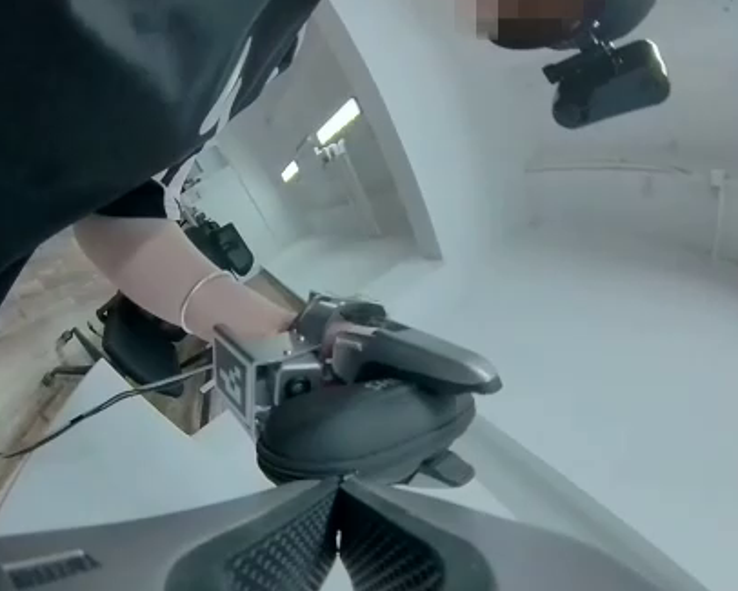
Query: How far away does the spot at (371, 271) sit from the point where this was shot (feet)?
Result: ~9.0 feet.
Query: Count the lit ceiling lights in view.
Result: There are two lit ceiling lights.
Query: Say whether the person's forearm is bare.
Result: Yes, it is bare.
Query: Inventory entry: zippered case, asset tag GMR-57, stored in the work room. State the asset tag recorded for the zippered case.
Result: The asset tag is GMR-57.
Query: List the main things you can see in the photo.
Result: Dark zippered case, gripper jaws, a person's arm, black chair, ceiling lights, white surfaces
